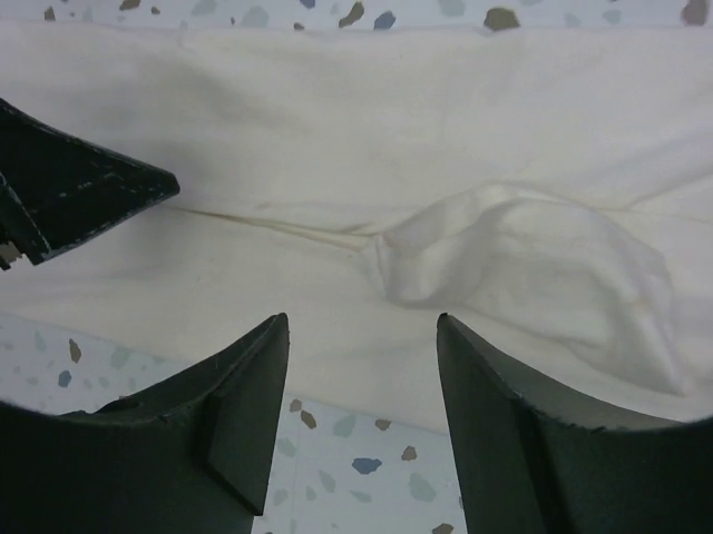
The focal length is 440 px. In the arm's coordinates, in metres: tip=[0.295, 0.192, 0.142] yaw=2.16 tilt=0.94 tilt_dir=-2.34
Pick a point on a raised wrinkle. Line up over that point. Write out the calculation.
Raised wrinkle: at (524, 267)
Spot straight below the gripper: (421, 310)
Error right in the picture ≈ 0.060 m
Error up in the picture ≈ 0.025 m
Picture right, in the arm's axes = (cos(yaw), sin(yaw)) = (cos(2.16), sin(2.16)) = (-0.556, 0.831)
Picture up, in the arm's axes = (-sin(yaw), cos(yaw)) = (-0.831, -0.556)
Move = error right * picture right + error up * picture up = 0.060 * (-0.556, 0.831) + 0.025 * (-0.831, -0.556) = (-0.054, 0.036) m
Target = tip + move = (0.295, 0.192) + (-0.054, 0.036) = (0.241, 0.228) m
Length of the move = sqrt((-0.054)^2 + 0.036^2) = 0.065 m
Already lined up (within 0.02 m)? 0.065 >= 0.02, so no
